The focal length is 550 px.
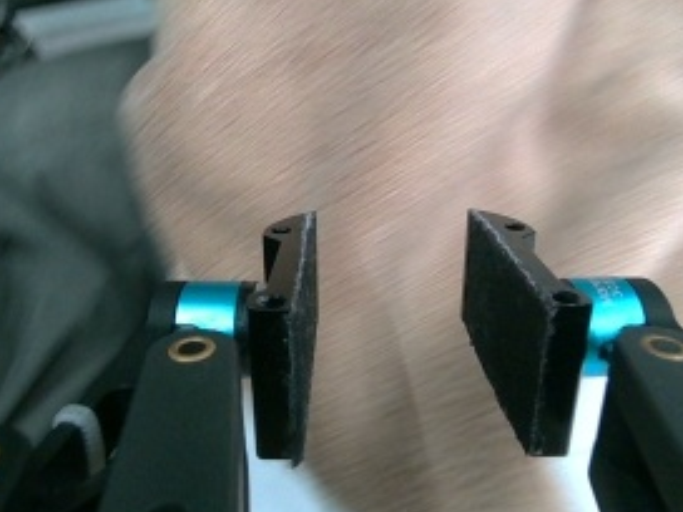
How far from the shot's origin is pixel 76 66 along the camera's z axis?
35.5 centimetres

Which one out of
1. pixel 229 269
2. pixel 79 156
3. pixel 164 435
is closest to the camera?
pixel 164 435

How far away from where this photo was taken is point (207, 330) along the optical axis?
2.80 inches

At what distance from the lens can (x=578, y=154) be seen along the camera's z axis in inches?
7.48

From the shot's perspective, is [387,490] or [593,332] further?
[387,490]

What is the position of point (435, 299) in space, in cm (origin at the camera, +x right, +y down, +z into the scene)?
(2.9, 1.3, 16.9)

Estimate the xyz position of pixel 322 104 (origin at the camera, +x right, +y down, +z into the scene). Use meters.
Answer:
(-0.006, -0.050, 0.179)

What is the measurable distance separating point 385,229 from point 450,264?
0.078 feet

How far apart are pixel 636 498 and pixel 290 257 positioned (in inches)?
2.23

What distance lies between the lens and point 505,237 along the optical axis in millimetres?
96

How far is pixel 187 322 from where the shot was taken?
0.08 meters

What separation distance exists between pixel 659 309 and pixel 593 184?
0.392 ft

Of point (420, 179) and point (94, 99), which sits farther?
point (94, 99)

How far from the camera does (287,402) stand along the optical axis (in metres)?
0.08

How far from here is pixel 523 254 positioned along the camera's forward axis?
8.9 centimetres

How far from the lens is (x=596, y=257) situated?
0.17 metres

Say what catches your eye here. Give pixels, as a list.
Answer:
- cloth (505, 89)

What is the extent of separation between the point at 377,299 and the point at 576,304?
10.2cm
